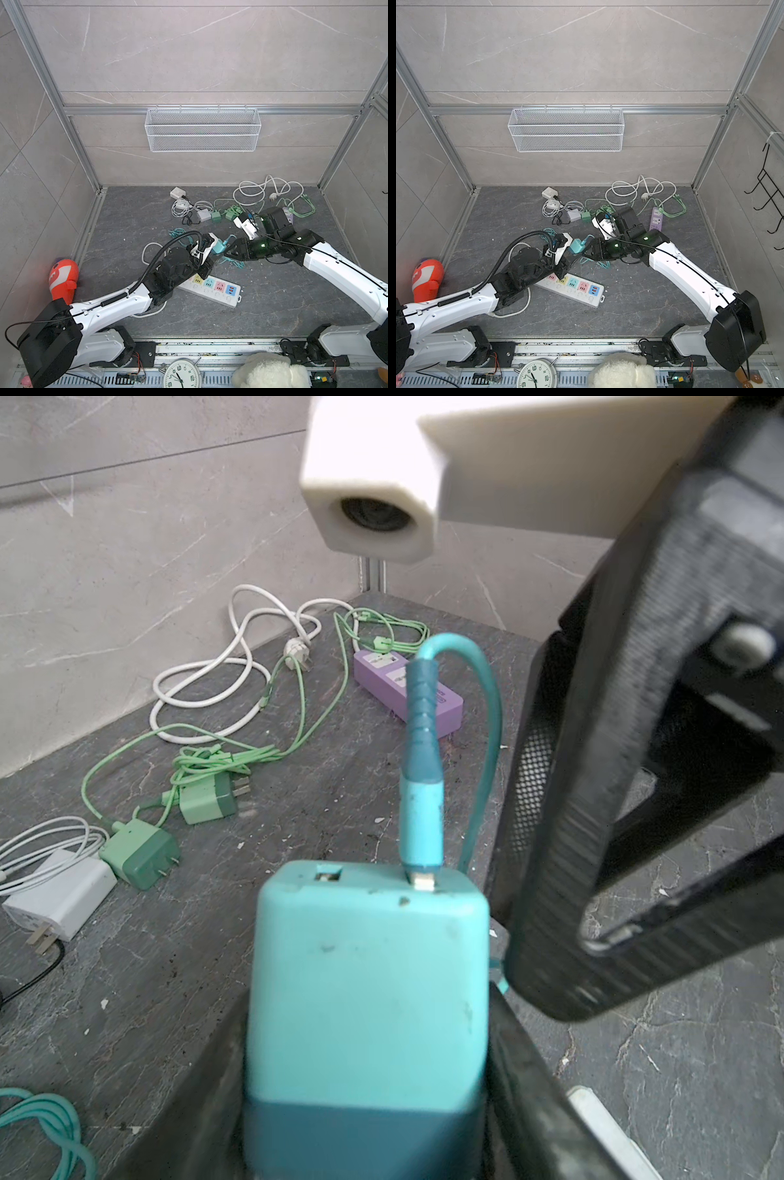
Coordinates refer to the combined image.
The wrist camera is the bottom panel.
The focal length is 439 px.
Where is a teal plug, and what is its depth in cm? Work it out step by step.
Pixel: (367, 953)
Opposite edges: (248, 1017), (488, 1028)
Size in the image = √((488 - 248)² + (1028 - 1017)²) = 240 px
Actual size ≈ 4.0 cm
Depth = focal length × actual size / size in the image = 439 × 4.0 / 240 = 7.3 cm
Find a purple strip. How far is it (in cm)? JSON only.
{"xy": [392, 688], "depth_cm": 49.4}
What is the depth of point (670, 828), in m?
0.119
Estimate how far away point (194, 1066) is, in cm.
7.0
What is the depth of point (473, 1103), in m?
0.071
